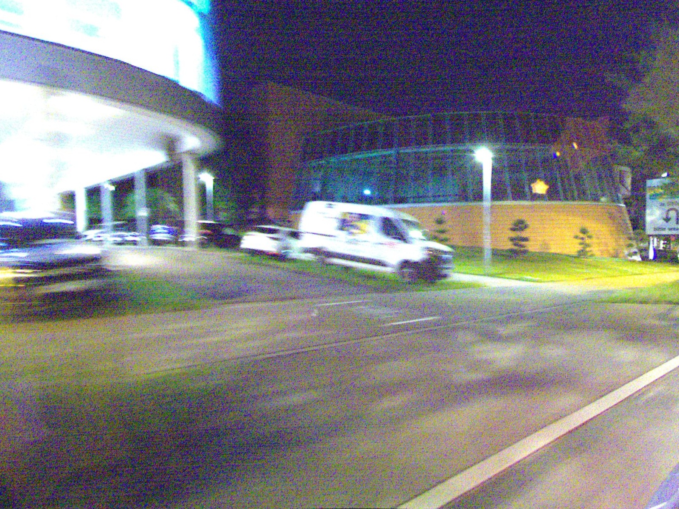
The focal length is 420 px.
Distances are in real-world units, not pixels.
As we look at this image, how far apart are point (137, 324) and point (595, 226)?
34913 millimetres

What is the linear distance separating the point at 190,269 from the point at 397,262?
21.0ft

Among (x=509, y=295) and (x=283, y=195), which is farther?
(x=283, y=195)

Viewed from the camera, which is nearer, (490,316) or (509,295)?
(490,316)

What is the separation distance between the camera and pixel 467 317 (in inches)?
309

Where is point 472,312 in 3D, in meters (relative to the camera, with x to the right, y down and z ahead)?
(2.65, 1.11, 8.33)

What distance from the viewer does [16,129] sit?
51.1 ft

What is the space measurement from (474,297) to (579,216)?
2668 cm

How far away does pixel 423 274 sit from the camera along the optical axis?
1296 centimetres

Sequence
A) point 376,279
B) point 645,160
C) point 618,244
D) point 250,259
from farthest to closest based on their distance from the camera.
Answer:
point 618,244 > point 645,160 > point 250,259 > point 376,279

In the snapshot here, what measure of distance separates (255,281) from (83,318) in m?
4.76

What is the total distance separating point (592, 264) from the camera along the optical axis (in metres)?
23.8

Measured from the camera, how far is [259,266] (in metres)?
14.5

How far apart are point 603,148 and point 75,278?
41150 mm

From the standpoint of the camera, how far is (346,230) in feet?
48.5

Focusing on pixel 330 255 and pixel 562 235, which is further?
pixel 562 235

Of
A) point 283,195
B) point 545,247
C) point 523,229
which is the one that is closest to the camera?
point 523,229

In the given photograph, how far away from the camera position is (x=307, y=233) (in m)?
15.8

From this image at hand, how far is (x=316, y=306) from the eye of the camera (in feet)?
28.1

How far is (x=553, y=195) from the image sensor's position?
33.7 metres

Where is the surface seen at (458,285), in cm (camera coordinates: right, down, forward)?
(378, 94, 1324)

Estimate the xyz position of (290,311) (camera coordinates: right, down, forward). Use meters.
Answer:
(-0.92, 1.03, 7.99)

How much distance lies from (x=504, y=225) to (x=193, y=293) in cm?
2678
